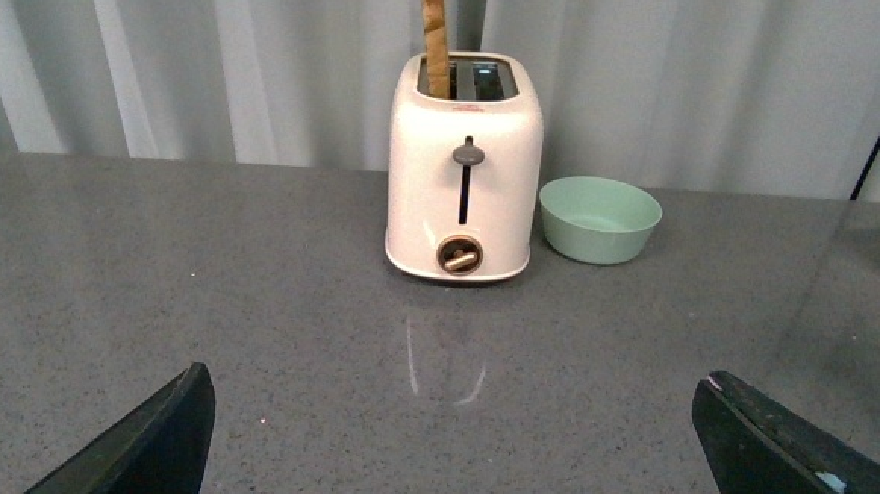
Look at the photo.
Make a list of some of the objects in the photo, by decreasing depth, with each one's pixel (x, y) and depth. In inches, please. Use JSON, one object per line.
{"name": "green bowl", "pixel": [586, 218], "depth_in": 26.1}
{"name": "white toaster", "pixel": [464, 168], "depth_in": 18.9}

